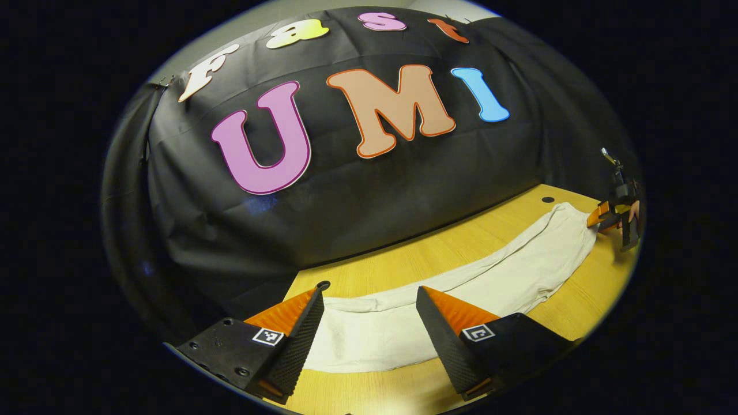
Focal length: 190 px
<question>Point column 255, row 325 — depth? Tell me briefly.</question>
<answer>Around 7.1 cm.</answer>
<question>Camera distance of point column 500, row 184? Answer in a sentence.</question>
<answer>I'd estimate 54.4 cm.</answer>
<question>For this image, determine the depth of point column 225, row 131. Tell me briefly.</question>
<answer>About 36.4 cm from the camera.</answer>
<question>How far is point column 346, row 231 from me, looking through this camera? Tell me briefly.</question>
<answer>Depth: 54.9 cm.</answer>
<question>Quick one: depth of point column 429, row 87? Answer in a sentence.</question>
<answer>I'd estimate 41.5 cm.</answer>
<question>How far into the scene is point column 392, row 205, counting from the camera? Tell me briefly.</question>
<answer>53.3 cm.</answer>
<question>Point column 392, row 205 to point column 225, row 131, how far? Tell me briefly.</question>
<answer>Close to 57.1 cm.</answer>
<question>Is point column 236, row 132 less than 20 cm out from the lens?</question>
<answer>no</answer>
